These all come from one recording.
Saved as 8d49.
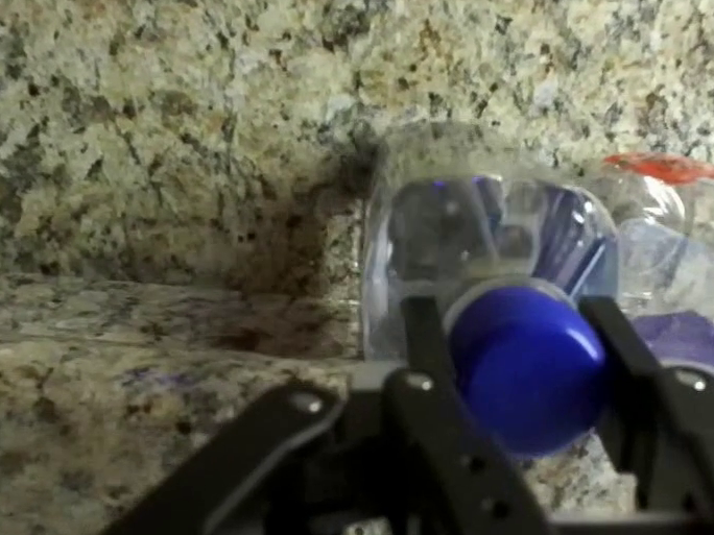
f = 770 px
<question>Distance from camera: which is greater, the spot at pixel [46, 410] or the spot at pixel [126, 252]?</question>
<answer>the spot at pixel [126, 252]</answer>
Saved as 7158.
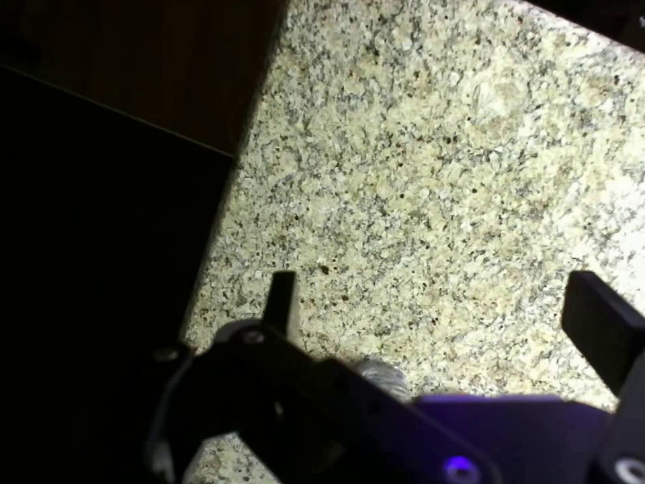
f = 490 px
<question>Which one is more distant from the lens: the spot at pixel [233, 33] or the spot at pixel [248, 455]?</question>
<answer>the spot at pixel [233, 33]</answer>
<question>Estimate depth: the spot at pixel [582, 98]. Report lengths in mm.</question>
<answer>approx. 461 mm</answer>
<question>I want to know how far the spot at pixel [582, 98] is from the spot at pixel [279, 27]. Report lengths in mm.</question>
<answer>approx. 298 mm</answer>
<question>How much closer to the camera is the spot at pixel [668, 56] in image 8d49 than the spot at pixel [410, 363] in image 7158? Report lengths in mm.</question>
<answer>284 mm</answer>
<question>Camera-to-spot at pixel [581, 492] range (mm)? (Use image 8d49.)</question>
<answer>approx. 222 mm</answer>
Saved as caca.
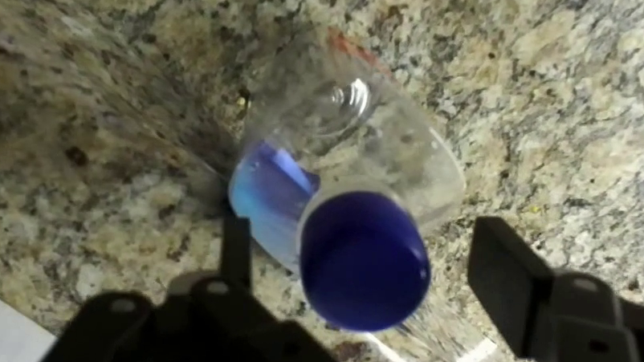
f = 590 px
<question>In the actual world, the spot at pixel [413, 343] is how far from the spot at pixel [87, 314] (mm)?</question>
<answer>approx. 158 mm</answer>
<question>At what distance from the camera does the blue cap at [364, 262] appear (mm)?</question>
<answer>approx. 134 mm</answer>
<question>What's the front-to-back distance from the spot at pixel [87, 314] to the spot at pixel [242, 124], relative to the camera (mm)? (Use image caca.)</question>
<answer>approx. 198 mm</answer>
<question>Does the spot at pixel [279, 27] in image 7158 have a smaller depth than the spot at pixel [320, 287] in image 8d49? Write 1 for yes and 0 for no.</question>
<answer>0</answer>
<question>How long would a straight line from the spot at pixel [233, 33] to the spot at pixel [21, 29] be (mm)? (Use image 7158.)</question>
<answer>approx. 582 mm</answer>
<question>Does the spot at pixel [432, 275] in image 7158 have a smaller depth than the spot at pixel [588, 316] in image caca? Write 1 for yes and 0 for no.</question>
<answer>0</answer>
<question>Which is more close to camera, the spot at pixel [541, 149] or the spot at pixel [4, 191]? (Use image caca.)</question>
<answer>the spot at pixel [4, 191]</answer>
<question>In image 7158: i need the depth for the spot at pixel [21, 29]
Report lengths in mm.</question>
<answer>approx. 1363 mm</answer>
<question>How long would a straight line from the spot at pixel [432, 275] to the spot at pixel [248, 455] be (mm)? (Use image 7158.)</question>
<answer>approx. 271 mm</answer>
